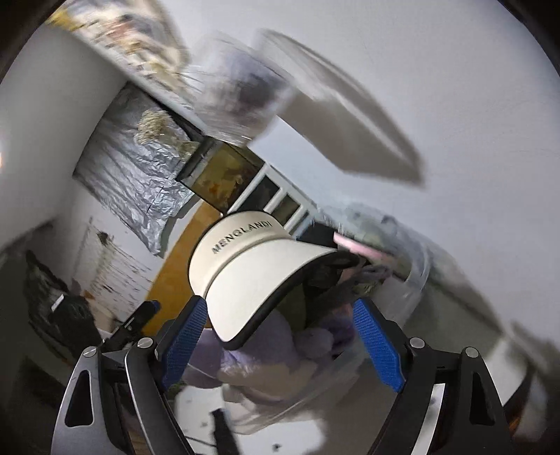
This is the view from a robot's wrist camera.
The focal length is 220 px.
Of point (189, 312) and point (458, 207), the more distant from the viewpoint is point (458, 207).
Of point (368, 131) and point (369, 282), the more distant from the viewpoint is point (369, 282).
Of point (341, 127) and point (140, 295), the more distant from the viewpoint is point (140, 295).
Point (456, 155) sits 8 cm from the camera.
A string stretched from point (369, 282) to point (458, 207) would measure 11 cm.
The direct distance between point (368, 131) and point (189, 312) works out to 16 cm.
